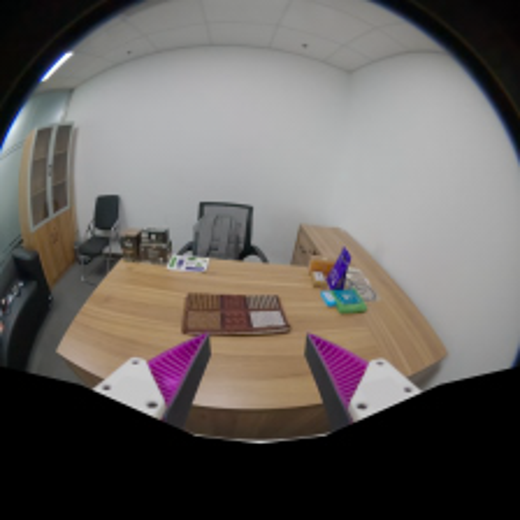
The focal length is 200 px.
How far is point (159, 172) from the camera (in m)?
1.696
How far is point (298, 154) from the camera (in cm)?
177.1
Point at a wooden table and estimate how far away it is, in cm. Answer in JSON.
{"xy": [140, 326], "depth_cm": 55.2}
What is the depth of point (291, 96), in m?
1.469
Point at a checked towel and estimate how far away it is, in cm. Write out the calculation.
Location: (235, 314)
Edges: (184, 314), (284, 314)
Size in the image = 284 - 184 = 100 px
Physical size ≈ 34.6 cm
Distance from the camera = focal length * physical size / size in the image = 200 * 34.6 / 100 = 69.2 cm
